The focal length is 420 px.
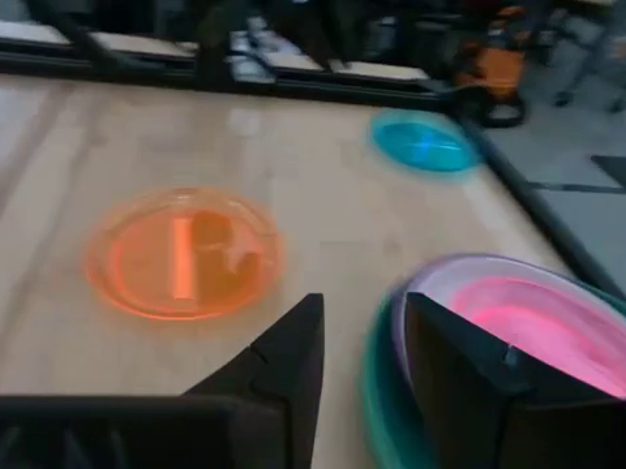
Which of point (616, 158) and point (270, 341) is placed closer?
point (270, 341)

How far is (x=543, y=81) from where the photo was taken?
3.70 meters

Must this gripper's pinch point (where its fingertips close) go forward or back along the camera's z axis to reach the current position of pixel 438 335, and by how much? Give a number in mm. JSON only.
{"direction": "back", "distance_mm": 29}

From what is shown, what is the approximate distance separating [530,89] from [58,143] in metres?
3.88

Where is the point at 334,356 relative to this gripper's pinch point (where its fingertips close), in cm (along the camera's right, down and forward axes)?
(0.3, 7.1, 20.2)

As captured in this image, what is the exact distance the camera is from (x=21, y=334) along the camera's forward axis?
28.4 centimetres

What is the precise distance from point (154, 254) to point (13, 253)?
0.10 m

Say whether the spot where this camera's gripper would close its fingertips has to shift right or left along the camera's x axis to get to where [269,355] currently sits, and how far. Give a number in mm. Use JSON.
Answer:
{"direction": "left", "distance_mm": 20}

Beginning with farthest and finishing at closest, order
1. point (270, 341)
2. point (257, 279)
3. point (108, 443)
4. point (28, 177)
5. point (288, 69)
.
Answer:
point (288, 69) > point (28, 177) > point (257, 279) > point (270, 341) > point (108, 443)

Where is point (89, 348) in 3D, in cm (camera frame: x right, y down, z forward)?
(-15.0, 7.7, 28.5)

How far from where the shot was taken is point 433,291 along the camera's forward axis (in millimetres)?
297

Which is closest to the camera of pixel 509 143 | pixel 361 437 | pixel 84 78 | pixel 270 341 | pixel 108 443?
pixel 108 443

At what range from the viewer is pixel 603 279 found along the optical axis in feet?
1.33

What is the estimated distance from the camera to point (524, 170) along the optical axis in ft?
8.02

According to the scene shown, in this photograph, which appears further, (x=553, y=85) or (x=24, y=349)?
(x=553, y=85)

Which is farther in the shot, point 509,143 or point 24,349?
point 509,143

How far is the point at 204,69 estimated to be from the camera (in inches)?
22.92

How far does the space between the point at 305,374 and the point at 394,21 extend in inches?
117.62

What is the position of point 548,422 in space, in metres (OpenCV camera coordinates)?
(0.027, 0.022, 0.048)

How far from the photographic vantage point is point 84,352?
28.2 cm

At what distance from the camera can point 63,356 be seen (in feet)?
0.91

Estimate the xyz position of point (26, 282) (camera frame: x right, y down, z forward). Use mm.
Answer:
(-213, 35, 316)

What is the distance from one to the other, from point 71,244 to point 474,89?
603mm

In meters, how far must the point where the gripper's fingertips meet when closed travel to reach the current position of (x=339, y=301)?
0.25

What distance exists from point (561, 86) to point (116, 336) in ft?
14.22

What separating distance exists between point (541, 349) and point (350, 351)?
13.5cm

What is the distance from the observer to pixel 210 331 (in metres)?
0.31
